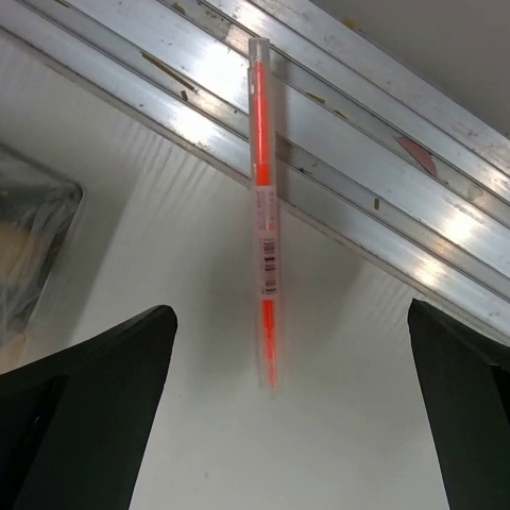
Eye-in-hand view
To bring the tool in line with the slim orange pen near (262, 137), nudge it left.
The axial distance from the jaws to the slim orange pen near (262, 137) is 7.5 cm.
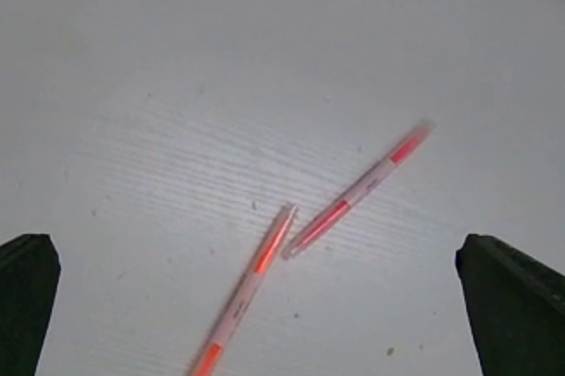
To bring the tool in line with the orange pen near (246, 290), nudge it left.
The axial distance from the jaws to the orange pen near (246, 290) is 12.2 cm.
